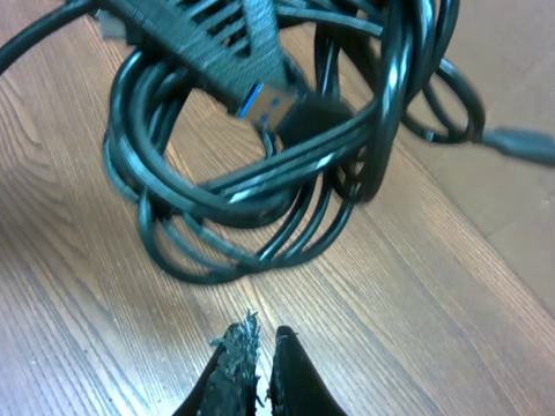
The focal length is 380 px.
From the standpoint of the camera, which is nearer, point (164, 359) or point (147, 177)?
point (147, 177)

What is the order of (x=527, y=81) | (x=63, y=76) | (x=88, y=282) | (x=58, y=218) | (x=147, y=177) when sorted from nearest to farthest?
1. (x=147, y=177)
2. (x=88, y=282)
3. (x=58, y=218)
4. (x=527, y=81)
5. (x=63, y=76)

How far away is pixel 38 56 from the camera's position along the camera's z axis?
571mm

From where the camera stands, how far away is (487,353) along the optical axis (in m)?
0.503

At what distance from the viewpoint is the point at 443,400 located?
1.493 feet

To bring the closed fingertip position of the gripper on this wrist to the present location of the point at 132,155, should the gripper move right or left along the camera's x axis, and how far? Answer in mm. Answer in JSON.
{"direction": "left", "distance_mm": 39}

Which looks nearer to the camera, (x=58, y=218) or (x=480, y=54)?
(x=58, y=218)

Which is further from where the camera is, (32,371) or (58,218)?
(58,218)

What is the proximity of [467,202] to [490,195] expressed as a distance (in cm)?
4.0

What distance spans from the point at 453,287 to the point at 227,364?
0.549 m

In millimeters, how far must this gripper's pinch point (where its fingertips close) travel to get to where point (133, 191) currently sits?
57

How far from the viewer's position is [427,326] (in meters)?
0.501

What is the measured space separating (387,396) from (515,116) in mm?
406

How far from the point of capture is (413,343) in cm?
48.3

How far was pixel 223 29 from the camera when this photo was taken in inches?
4.38

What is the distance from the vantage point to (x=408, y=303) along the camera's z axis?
0.512 m

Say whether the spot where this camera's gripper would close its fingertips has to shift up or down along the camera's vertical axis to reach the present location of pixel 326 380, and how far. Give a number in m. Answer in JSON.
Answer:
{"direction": "down", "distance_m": 0.165}

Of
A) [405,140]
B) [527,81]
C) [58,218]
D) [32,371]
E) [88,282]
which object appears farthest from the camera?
[405,140]

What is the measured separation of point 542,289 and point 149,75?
0.645 meters

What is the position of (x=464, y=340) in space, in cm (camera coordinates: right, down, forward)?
(25.0, 17.7, 50.5)

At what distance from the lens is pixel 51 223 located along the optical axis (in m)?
0.444

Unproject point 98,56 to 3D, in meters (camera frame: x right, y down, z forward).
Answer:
(-0.292, -0.249, 0.602)

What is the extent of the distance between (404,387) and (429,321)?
0.098 m

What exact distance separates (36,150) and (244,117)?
48.5 centimetres

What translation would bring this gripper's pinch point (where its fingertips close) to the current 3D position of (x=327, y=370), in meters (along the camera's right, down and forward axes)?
(0.061, 0.155, 0.343)

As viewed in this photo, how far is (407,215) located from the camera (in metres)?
0.591

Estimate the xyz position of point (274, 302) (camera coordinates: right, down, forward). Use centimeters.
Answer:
(-0.4, 11.6, 46.5)
